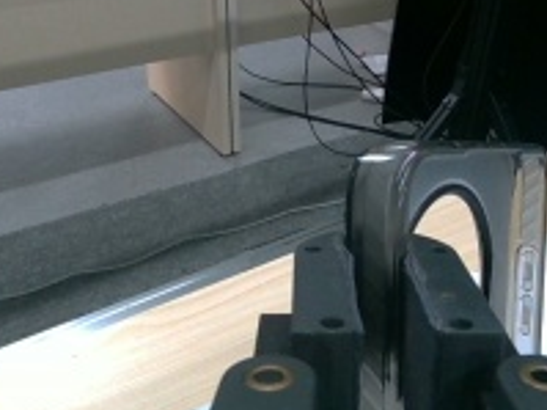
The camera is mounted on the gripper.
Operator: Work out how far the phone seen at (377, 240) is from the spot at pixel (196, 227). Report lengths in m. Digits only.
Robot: 1.457
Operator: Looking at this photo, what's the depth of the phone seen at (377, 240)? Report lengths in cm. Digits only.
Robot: 10.8
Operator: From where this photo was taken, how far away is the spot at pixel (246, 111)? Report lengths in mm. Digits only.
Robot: 2077
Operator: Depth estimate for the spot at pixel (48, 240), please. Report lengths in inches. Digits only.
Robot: 59.4
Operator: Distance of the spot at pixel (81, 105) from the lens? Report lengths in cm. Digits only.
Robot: 211.0
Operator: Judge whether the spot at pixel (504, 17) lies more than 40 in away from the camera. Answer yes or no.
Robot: yes
